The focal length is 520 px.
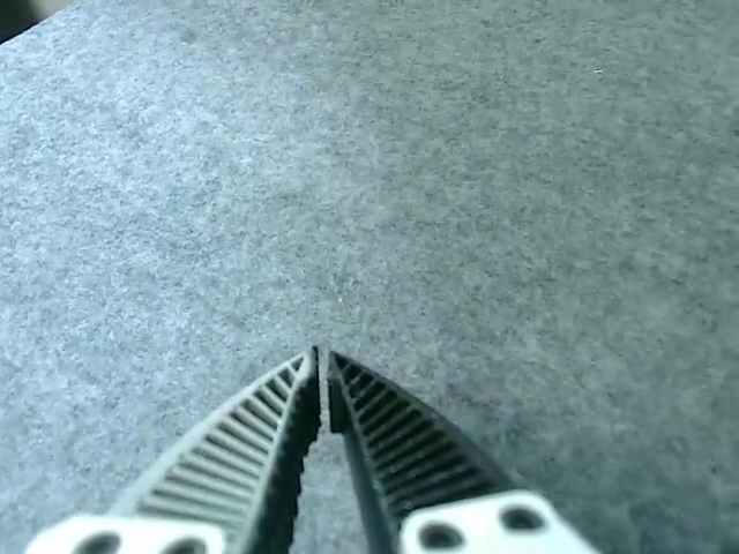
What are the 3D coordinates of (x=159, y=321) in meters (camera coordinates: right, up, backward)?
(-0.085, -0.015, -0.213)

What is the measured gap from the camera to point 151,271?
0.224 m

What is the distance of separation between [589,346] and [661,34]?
0.580ft

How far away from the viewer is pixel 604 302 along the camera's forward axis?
201 millimetres

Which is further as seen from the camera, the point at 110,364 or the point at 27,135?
the point at 27,135

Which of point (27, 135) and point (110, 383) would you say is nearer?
point (110, 383)

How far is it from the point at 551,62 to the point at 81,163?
0.237m

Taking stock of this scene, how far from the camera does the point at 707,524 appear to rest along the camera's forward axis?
16.4cm

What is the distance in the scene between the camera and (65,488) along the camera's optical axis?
0.611ft

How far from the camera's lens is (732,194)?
0.218 m

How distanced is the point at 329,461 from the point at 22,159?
219 mm

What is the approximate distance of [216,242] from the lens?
22.8 centimetres

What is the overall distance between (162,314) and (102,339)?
0.025 meters

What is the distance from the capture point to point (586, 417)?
183 millimetres

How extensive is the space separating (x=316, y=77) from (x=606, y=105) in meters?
0.142

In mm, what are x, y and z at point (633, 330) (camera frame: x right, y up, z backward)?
(99, -17, -196)

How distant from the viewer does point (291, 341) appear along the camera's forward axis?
0.204 meters

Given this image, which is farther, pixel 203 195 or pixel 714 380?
pixel 203 195

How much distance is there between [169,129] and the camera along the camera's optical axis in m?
0.261

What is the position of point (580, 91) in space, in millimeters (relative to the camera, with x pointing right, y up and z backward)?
(101, 92, -250)
